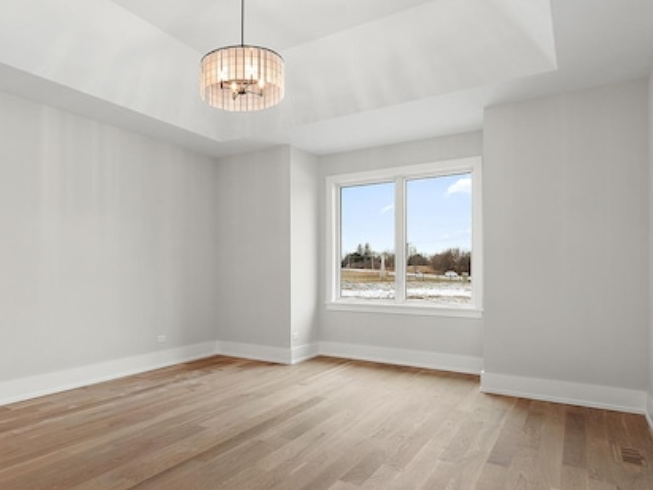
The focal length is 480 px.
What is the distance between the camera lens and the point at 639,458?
10.7 ft

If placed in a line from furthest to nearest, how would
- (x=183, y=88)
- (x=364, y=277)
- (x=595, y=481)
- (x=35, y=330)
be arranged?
1. (x=364, y=277)
2. (x=183, y=88)
3. (x=35, y=330)
4. (x=595, y=481)

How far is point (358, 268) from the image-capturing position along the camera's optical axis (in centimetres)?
667

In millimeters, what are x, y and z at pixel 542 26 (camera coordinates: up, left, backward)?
(1529, -1485, -3761)

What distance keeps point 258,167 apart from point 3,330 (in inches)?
145

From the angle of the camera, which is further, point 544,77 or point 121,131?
point 121,131

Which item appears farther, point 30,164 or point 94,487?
point 30,164

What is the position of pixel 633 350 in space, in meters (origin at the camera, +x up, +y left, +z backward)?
(-0.91, -2.55, -4.42)

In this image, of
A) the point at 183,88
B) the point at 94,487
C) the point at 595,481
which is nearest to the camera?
the point at 94,487

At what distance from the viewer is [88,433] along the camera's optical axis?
325 cm

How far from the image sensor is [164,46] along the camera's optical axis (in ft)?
15.2

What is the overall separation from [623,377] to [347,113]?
3471 millimetres

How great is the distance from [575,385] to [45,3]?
550 centimetres

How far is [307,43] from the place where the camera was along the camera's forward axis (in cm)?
496

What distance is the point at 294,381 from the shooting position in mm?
5096

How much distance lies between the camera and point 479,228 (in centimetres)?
585

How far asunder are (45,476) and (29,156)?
3067mm

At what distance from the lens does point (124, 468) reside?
2.69 m

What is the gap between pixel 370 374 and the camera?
18.0 ft

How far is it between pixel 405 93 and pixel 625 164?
6.39 feet

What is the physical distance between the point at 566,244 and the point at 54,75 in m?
4.78

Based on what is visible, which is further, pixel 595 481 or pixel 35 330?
pixel 35 330

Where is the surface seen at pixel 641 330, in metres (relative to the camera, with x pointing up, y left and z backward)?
(-0.74, -2.60, -4.42)
